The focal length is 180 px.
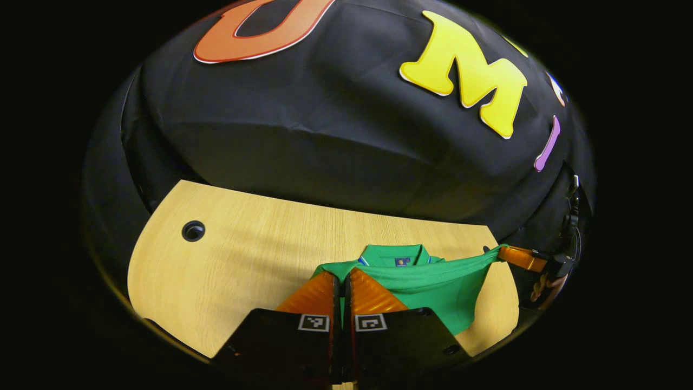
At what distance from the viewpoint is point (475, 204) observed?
417 millimetres

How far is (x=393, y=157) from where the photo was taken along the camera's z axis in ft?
1.103

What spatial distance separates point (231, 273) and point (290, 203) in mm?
220

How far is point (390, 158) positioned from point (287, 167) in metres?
0.213

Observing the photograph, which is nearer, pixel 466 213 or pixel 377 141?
pixel 377 141

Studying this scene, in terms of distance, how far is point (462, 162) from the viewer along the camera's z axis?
335 millimetres

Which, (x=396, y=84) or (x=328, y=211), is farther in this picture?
(x=328, y=211)

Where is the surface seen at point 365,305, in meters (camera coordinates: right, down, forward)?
(0.012, 0.075, 0.086)

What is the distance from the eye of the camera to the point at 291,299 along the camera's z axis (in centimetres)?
9.0

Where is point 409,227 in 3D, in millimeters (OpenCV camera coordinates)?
(166, 90, 423)

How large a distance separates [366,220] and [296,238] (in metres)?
0.172

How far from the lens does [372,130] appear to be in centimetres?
29.6

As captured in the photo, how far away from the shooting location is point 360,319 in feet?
0.215

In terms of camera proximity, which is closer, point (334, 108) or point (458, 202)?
point (334, 108)

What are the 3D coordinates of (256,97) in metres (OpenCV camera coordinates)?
(-0.160, -0.204, 0.231)

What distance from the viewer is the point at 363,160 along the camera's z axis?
0.339m

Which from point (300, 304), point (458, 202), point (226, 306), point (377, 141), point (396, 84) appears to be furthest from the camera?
point (458, 202)

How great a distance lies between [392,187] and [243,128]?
350 millimetres

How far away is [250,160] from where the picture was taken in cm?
31.7

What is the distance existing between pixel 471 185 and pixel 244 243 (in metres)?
0.555

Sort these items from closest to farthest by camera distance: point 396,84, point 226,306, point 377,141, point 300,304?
point 300,304 < point 226,306 < point 396,84 < point 377,141

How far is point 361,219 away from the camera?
40.9 centimetres

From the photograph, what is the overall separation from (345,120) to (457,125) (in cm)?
23.7
